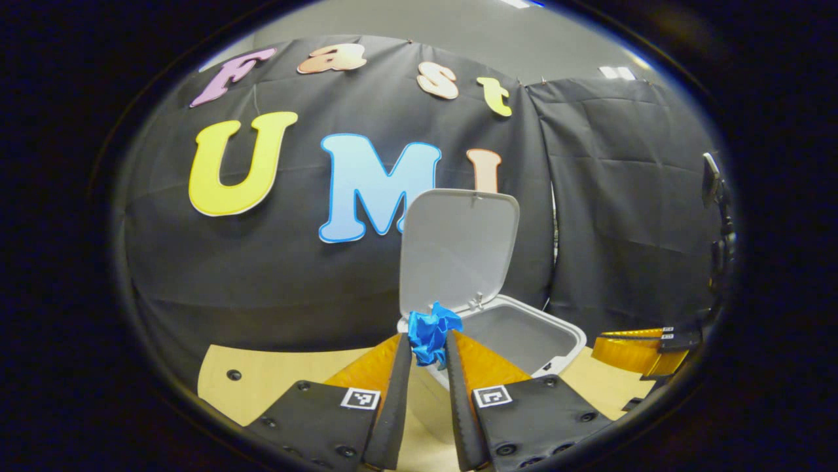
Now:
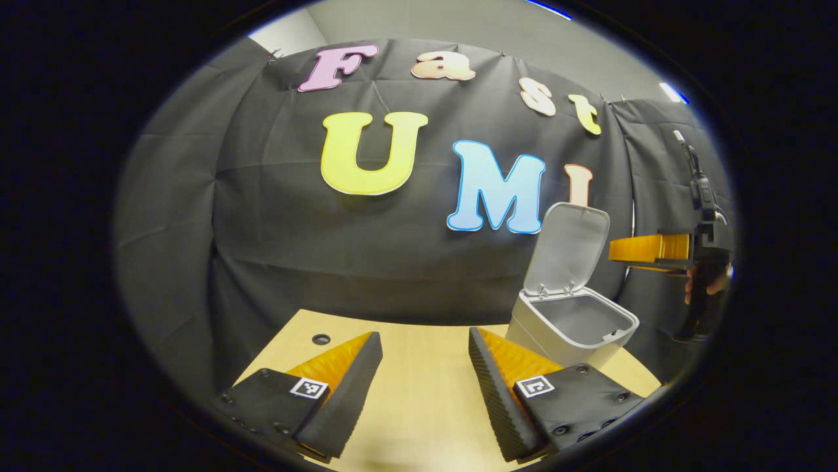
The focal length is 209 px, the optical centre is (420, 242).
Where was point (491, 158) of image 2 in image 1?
[370, 151]
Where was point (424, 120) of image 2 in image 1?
[293, 118]
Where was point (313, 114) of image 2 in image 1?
[193, 130]
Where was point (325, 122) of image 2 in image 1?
[198, 137]
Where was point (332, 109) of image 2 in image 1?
[209, 122]
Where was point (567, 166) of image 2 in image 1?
[469, 152]
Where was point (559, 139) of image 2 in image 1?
[459, 122]
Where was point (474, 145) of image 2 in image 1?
[348, 138]
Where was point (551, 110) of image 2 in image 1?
[452, 93]
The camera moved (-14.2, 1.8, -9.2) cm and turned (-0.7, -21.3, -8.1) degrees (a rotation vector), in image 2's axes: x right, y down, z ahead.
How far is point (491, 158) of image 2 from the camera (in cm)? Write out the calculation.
In image 1: (370, 151)
Lens distortion: too large to triangulate
Estimated depth ~ 64.1 cm
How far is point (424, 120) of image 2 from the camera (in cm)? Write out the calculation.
In image 1: (293, 118)
Lens distortion: too large to triangulate
Estimated depth ~ 59.4 cm
